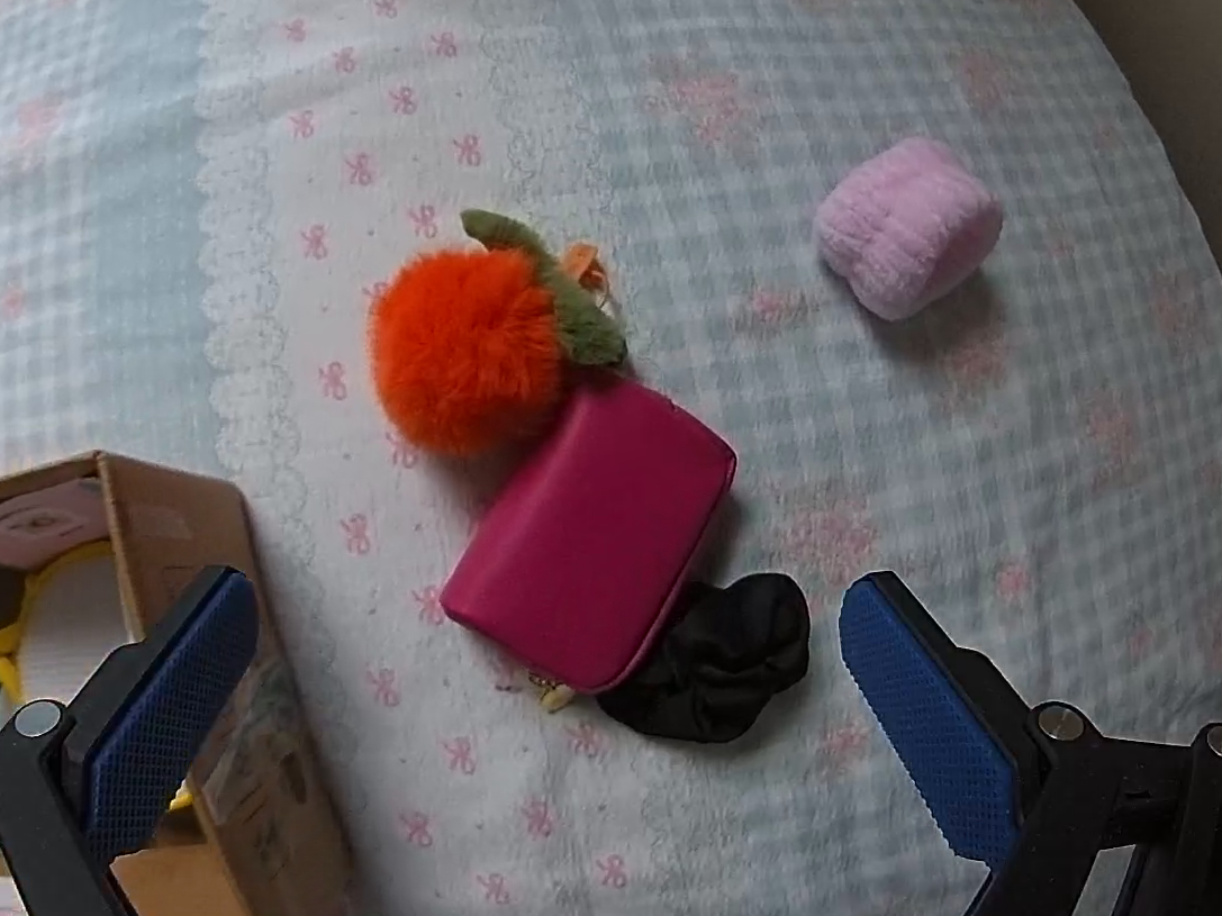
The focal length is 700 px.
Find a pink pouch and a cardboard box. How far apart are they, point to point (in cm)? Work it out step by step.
Pink pouch: at (573, 569), depth ≈ 21.4 cm
Cardboard box: at (243, 878), depth ≈ 13.9 cm
Difference in the image plane ≈ 12.0 cm
Depth difference = 21.4 - 13.9 = 7.5 cm
Distance = sqrt(difference in the image plane^2 + depth difference^2) = sqrt(12.0^2 + 7.5^2) = 14.2 cm
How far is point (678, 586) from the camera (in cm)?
22.6
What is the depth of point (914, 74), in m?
0.301
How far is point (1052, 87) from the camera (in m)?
0.302
